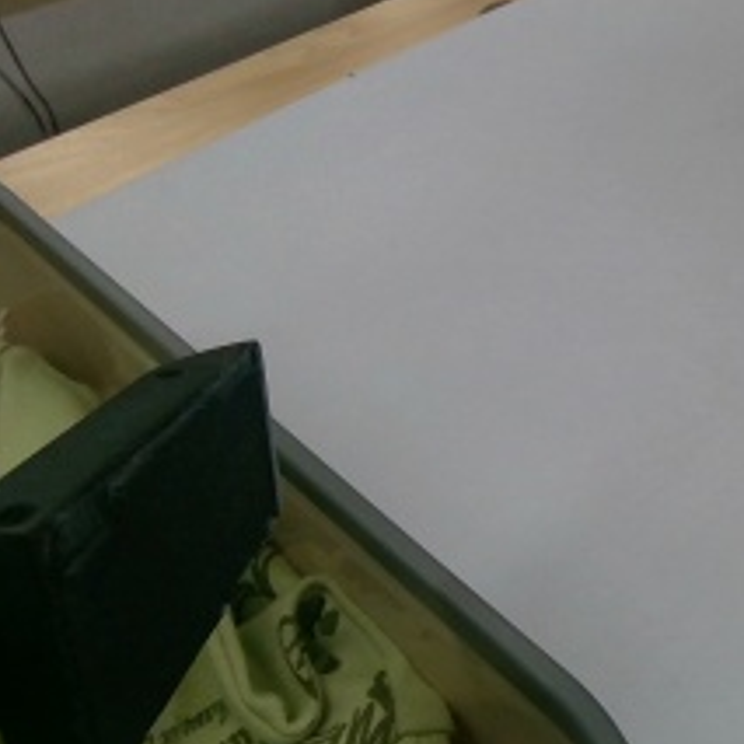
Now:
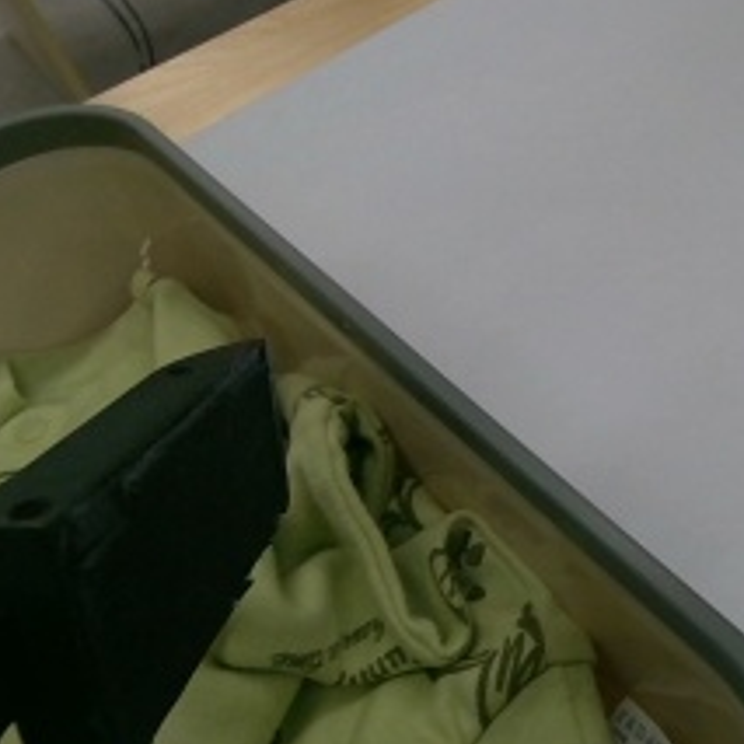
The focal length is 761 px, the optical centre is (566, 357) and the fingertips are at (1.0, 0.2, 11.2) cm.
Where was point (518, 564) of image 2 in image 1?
[373, 630]
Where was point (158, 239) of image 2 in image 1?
[14, 308]
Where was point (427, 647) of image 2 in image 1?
[271, 725]
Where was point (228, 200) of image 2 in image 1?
[80, 263]
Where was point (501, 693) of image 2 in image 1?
out of view
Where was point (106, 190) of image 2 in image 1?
out of view
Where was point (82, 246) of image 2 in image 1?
out of view
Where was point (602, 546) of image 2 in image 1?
[453, 608]
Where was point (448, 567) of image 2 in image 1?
[298, 637]
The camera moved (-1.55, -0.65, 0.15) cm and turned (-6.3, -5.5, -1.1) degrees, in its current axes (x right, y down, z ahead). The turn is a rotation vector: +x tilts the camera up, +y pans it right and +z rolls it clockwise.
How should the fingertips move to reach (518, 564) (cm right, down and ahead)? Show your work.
Match in image 1: (373, 630)
Lens distortion: small
Corrected for the turn = (373, 630) rotated by (6.3, 5.5, 1.1) degrees = (450, 532)
Disparity in x = 450 − 518 = -68 px
Pixels from centre = 450 − 566 = -116 px
Depth = (focal length × move right − pixels from centre × move ahead) ÷ disparity = (761 × (-1.55) − (-116) × 0.15) ÷ (-68) = (-1179.55 − (-17.4)) ÷ (-68) = -1162.15 ÷ (-68) = 17.1 cm
Right of the camera = (x − centre x) × depth ÷ focal length = (518 − 566) × 17.1 ÷ 761 = -1.1 cm
Down from the camera = (y − centre y) × depth ÷ focal length = (564 − 357) × 17.1 ÷ 761 = 4.7 cm
Offset = (right, down, depth) − fingertips = (-1.1, 4.7, 17.1) − (1.0, 0.2, 11.2) = (-2.1, 4.5, 5.9) cm
Between the fingers? no
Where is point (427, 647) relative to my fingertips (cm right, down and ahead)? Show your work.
Match in image 1: (271, 725)
Lens distortion: small
Corrected for the turn = (271, 725) rotated by (6.3, 5.5, 1.1) degrees = (357, 613)
Disparity in x = 357 − 427 = -70 px
Pixels from centre = 357 − 566 = -209 px
Depth = (focal length × move right − pixels from centre × move ahead) ÷ disparity = (761 × (-1.55) − (-209) × 0.15) ÷ (-70) = (-1179.55 − (-31.35)) ÷ (-70) = -1148.2 ÷ (-70) = 16.4 cm
Right of the camera = (x − centre x) × depth ÷ focal length = (427 − 566) × 16.4 ÷ 761 = -3.0 cm
Down from the camera = (y − centre y) × depth ÷ focal length = (647 − 357) × 16.4 ÷ 761 = 6.2 cm
Offset = (right, down, depth) − fingertips = (-3.0, 6.2, 16.4) − (1.0, 0.2, 11.2) = (-4.0, 6.0, 5.2) cm
Between the fingers? no
